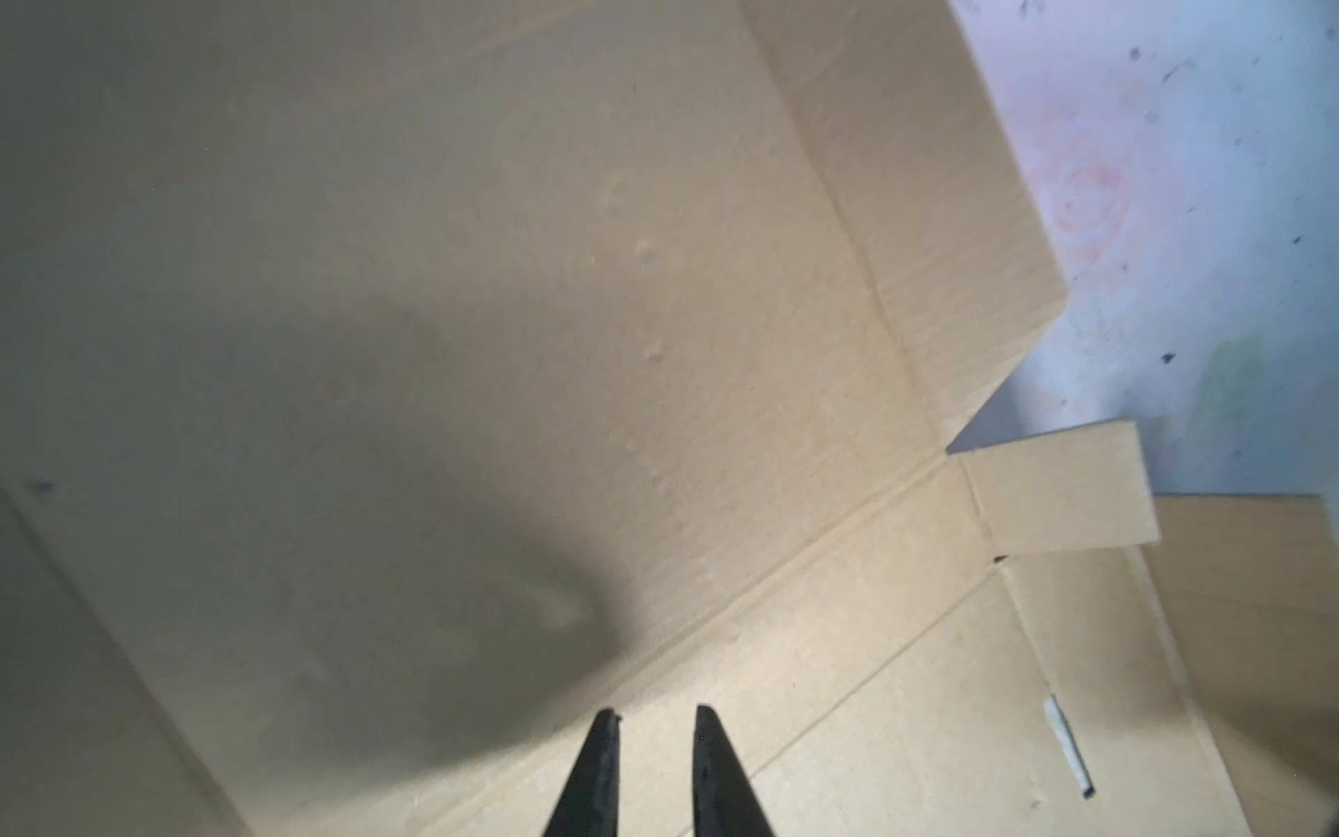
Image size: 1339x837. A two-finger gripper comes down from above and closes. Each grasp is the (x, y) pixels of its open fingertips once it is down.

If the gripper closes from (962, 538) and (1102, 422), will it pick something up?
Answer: Yes

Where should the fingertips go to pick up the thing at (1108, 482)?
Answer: [[984, 567], [1080, 398]]

